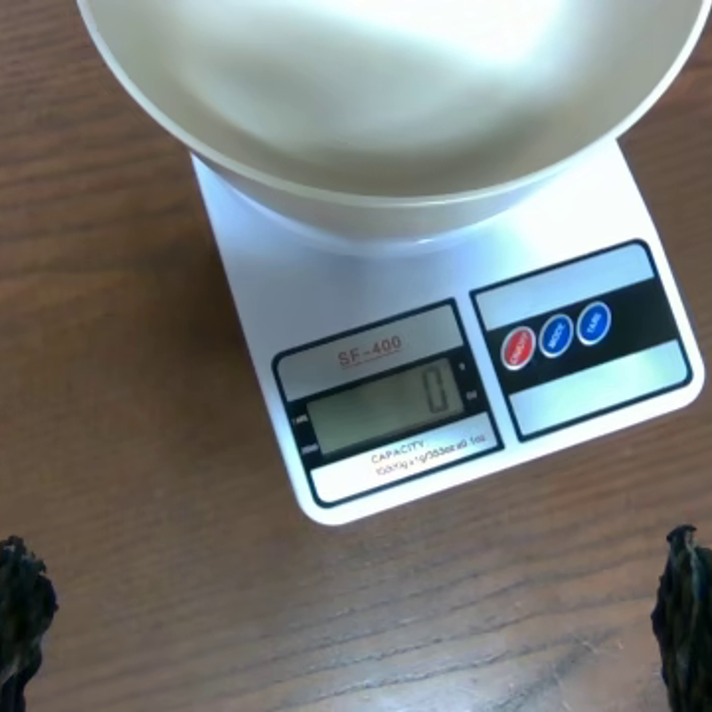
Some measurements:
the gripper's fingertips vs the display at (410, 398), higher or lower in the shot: lower
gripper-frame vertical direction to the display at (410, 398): down
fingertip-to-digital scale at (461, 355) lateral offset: right 3.8 cm
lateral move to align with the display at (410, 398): right 2.0 cm
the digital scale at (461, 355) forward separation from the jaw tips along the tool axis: 13.1 cm
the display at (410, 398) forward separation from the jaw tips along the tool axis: 12.3 cm
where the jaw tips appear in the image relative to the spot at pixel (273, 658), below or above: above
